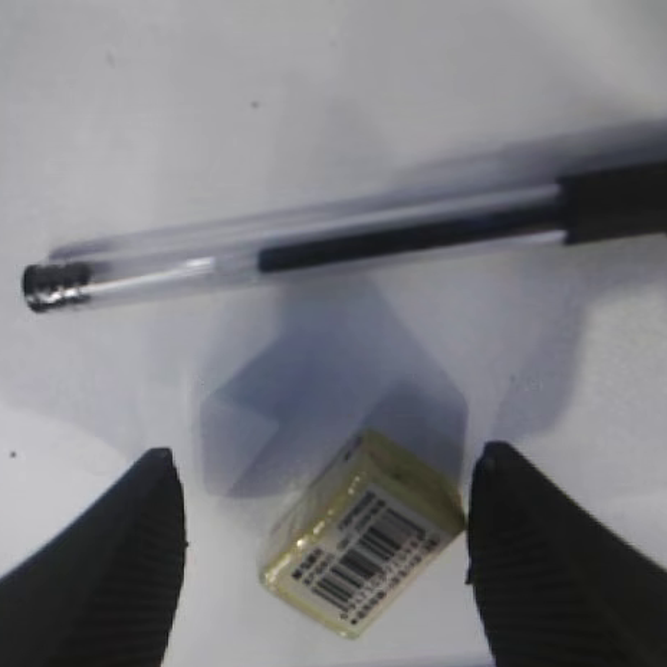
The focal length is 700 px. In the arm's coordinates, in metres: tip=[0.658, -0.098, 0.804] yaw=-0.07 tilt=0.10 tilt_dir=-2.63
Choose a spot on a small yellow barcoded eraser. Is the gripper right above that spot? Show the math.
Small yellow barcoded eraser: at (364, 552)
Spot straight below the gripper: (320, 465)
Offset right in the picture ≈ 0.008 m
Offset up in the picture ≈ -0.012 m
Picture right, in the arm's axes = (cos(yaw), sin(yaw)) = (cos(-0.07), sin(-0.07)) = (0.998, -0.070)
Picture up, in the arm's axes = (-sin(yaw), cos(yaw)) = (0.070, 0.998)
Move = offset right × picture right + offset up × picture up = 0.008 × (0.998, -0.070) + (-0.012) × (0.070, 0.998) = (0.007, -0.013) m
Target = tip + move = (0.658, -0.098) + (0.007, -0.013) = (0.665, -0.111) m
Length of the move = √(0.007² + (-0.013)²) = 0.015 m
Lined up (within 0.02 m)? 0.015 < 0.02, so yes
